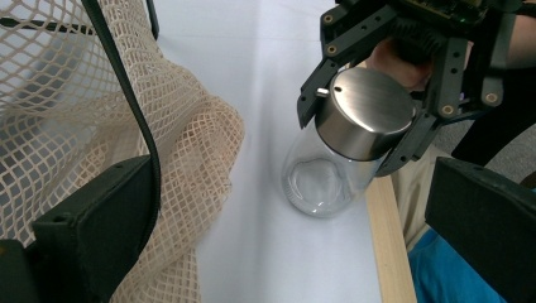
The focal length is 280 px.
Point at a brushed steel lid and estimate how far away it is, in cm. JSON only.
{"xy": [365, 114], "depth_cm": 14.3}
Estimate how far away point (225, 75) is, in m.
0.31
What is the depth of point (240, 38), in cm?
34.3
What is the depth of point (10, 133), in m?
0.24
